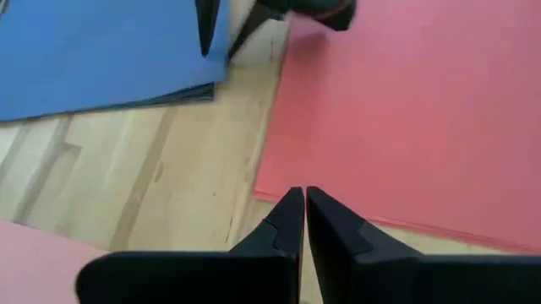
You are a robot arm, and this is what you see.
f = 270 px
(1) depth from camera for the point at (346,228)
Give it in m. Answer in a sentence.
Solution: From where the picture was taken, the point at (346,228) is about 0.070 meters away.
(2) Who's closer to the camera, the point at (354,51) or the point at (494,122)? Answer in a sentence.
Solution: Out of the point at (354,51) and the point at (494,122), closest to the camera is the point at (494,122).
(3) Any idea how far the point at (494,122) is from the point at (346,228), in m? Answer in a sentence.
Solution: distance from the point at (494,122) to the point at (346,228) is roughly 0.226 meters
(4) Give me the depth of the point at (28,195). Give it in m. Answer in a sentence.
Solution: The point at (28,195) appears at a camera distance of 0.272 meters.
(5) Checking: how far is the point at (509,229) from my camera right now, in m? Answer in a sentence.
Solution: The distance from the camera to the point at (509,229) is 0.197 meters.
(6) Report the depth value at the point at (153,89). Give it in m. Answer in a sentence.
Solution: The camera's distance to the point at (153,89) comes out to 0.287 meters.
